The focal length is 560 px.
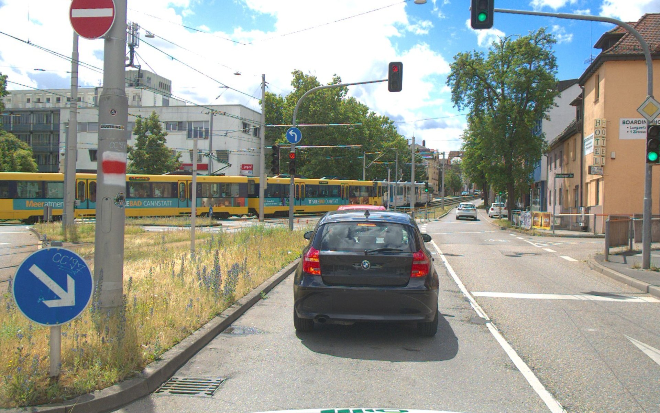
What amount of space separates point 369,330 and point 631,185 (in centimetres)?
2562

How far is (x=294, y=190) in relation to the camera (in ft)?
166

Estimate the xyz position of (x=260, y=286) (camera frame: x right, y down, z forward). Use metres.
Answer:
(-1.28, 1.36, 9.50)

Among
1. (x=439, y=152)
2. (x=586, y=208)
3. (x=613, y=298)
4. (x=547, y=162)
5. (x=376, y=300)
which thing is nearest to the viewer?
(x=376, y=300)

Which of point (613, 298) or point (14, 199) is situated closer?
point (613, 298)

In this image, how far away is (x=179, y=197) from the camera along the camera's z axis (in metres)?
43.2

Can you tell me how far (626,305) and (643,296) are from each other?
1087mm

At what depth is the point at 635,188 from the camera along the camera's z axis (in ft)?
90.6

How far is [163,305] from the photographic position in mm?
6721

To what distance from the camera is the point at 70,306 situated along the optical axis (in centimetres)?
440

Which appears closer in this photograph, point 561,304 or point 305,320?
point 305,320

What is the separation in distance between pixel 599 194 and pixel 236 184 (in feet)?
96.1

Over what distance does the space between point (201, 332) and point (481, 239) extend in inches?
765

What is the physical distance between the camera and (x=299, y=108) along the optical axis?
251ft

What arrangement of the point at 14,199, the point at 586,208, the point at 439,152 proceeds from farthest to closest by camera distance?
the point at 439,152 > the point at 14,199 > the point at 586,208

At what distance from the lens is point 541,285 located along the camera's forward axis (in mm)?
10870

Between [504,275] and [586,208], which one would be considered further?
[586,208]

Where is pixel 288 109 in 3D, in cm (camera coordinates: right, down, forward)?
(-656, -1245, 7781)

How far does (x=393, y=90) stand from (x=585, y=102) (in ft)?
57.9

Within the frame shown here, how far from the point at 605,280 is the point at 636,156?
61.6 feet

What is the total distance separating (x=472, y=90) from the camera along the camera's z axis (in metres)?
43.2

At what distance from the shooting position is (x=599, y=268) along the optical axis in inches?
520

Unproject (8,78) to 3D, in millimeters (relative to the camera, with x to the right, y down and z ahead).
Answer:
(-45565, -16556, 77436)
